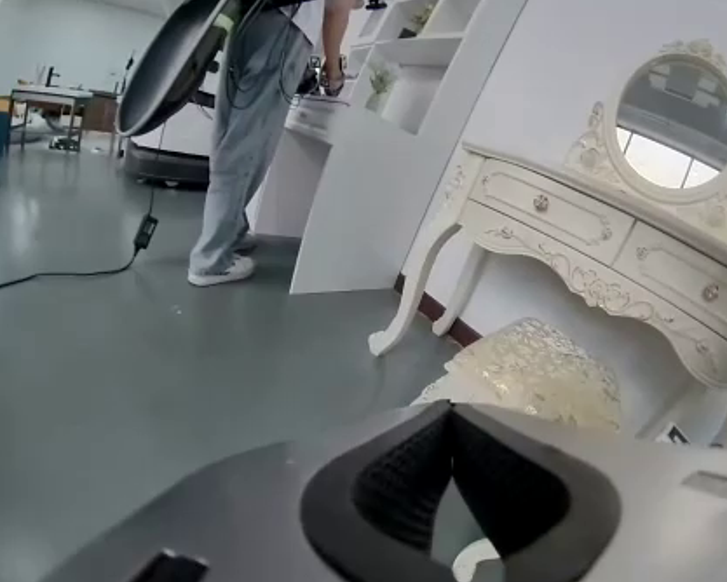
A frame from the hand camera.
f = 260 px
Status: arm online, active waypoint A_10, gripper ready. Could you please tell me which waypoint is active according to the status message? The active waypoint is A_10.
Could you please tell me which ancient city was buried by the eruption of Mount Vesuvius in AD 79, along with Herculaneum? The city was Pompeii.
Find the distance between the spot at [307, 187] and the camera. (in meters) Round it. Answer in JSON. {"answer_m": 1.47}
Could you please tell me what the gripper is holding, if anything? Nothing that can be seen
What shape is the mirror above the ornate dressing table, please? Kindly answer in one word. Round
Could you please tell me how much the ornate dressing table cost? I'm sorry, but the price of the dressing table can't be told from the photo.
